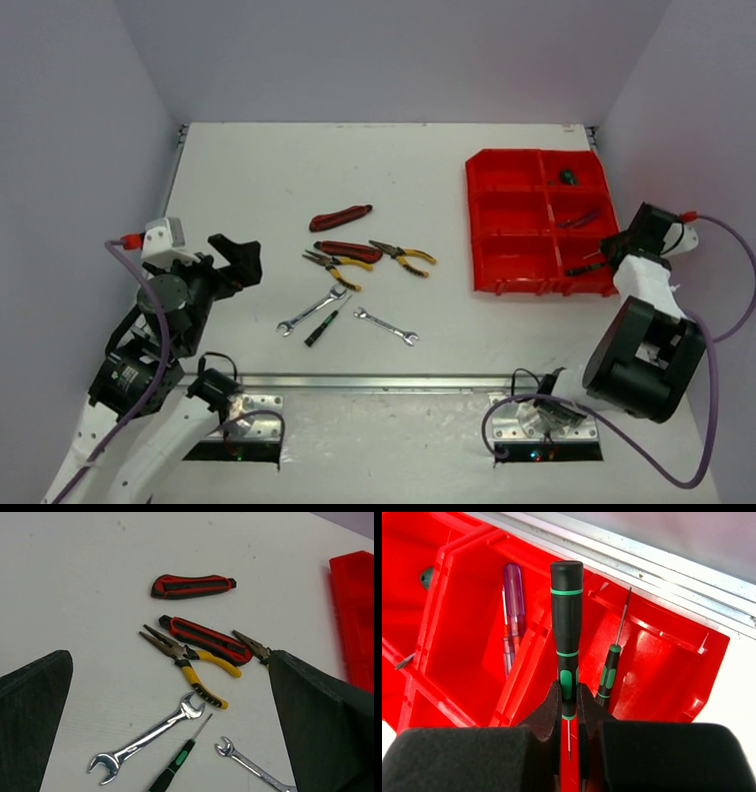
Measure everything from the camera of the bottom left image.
left or right to line up w/ the small wrench at column 258, row 772?
Options: left | right
right
Along the approach axis only, how far from the fingertips to the small wrench at column 258, row 772?
Options: 19 mm | 40 mm
40 mm
How far is the green screwdriver at column 172, row 772 from the end of the gripper fingers?
Options: 137 mm | 295 mm
295 mm
Along the gripper's pointing direction, how far is the fingertip plane from the large wrench at column 149, row 738?
Options: 62 mm | 42 mm
62 mm
Lateral offset, tool tip to the large wrench at column 149, row 738?
Options: 35 mm left | 35 mm right
35 mm left
